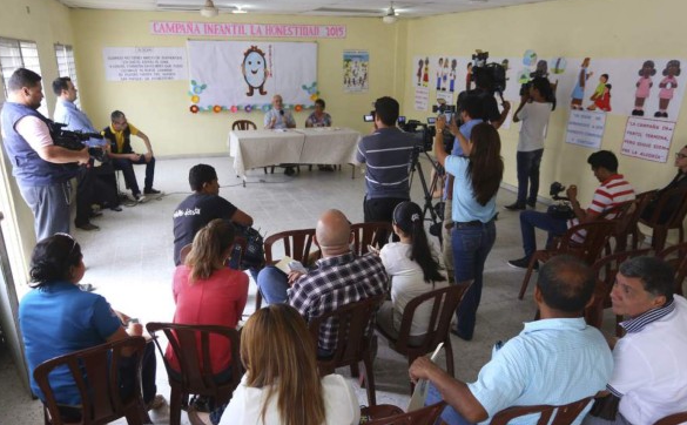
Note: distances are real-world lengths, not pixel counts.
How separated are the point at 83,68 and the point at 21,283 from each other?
4.54 meters

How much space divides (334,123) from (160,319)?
6012 millimetres

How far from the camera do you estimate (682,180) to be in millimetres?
3557

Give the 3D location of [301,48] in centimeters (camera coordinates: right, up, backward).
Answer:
(-72, 280, -784)

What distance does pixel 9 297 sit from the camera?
2185mm

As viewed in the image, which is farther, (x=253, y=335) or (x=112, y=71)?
(x=112, y=71)

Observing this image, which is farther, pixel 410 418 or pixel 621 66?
pixel 621 66

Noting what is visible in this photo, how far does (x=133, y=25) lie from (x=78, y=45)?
83 centimetres

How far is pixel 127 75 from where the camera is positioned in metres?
7.08

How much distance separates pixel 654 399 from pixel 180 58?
295 inches

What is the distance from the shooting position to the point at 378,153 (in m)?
3.01

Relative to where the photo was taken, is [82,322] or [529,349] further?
[82,322]

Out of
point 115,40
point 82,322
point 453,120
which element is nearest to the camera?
point 82,322

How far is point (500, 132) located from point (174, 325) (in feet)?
18.5

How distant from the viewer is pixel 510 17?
232 inches

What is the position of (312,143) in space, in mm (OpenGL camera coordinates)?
(-421, 949, -6347)

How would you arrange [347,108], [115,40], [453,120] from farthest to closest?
1. [347,108]
2. [115,40]
3. [453,120]

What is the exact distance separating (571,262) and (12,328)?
2.46 meters

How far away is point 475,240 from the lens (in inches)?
102

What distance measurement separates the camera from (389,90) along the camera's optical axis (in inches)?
340

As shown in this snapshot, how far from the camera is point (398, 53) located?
27.7 feet

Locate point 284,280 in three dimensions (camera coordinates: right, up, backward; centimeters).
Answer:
(-29, -34, -231)

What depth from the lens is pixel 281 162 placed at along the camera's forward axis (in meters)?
6.25
